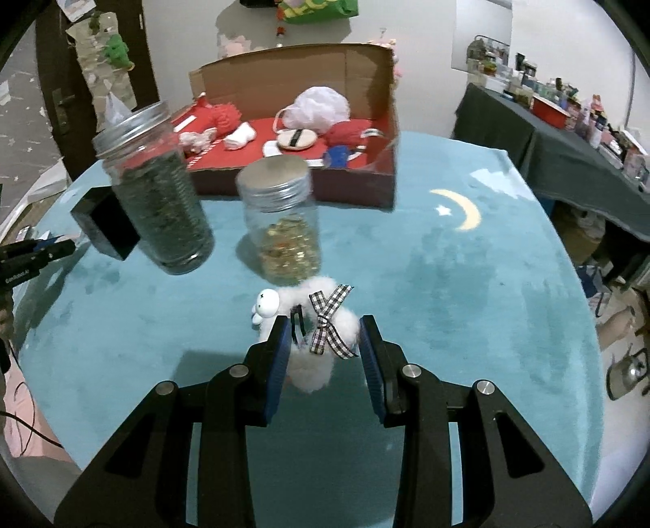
Of the point at x=255, y=201 and the point at x=384, y=324, the camera is farther from the point at x=384, y=324.
Relative to the point at x=362, y=458, the point at x=252, y=166 is further back by 0.036 m.
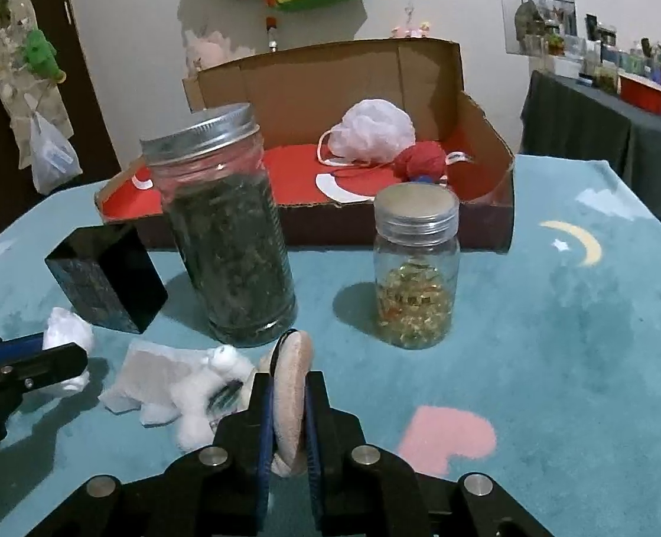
Of the point at x=303, y=146 and the point at x=442, y=156, the camera is farther from the point at x=303, y=146.
Relative to the point at x=109, y=416, the point at x=466, y=5 is further back by 0.760 m.
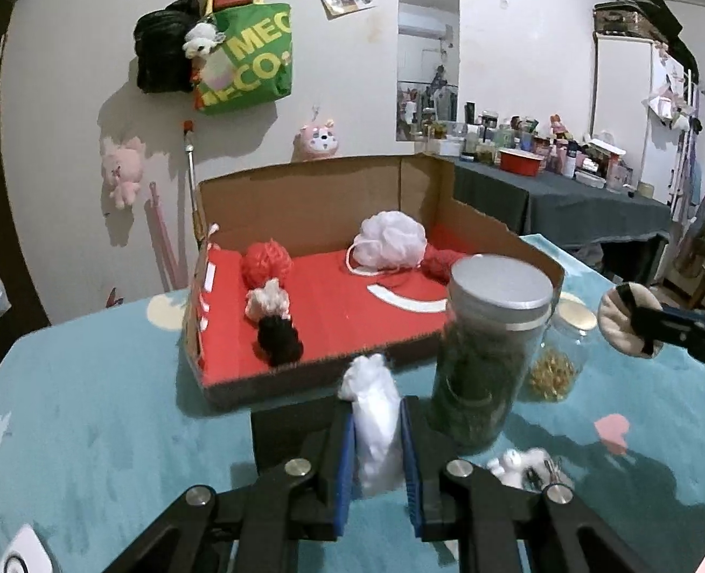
Of the point at x=620, y=190 and the point at x=472, y=341, the camera is farther from the point at x=620, y=190.
Relative to the point at x=609, y=236, the point at x=584, y=103 is further back by 0.430 m.
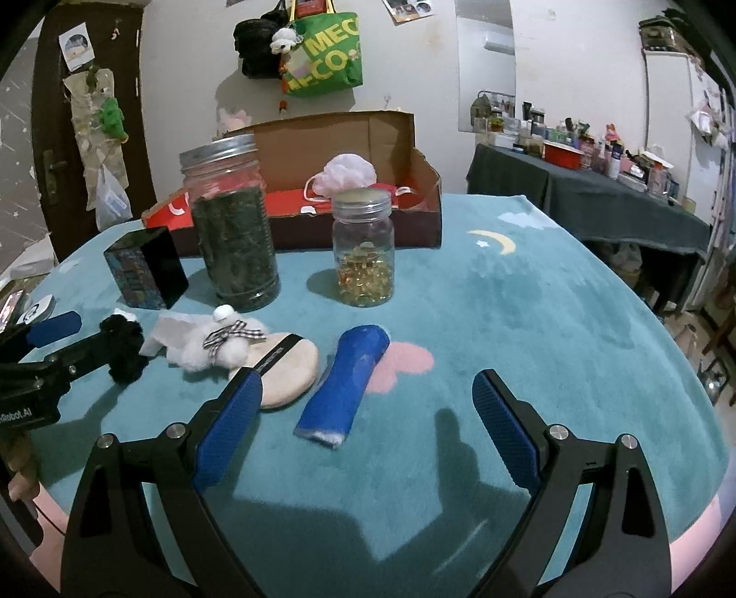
Of the point at x=439, y=294 and the point at x=244, y=330, the camera is farther from the point at x=439, y=294.
Relative to the point at x=346, y=355, the point at x=496, y=338 is further back by 0.024 m.
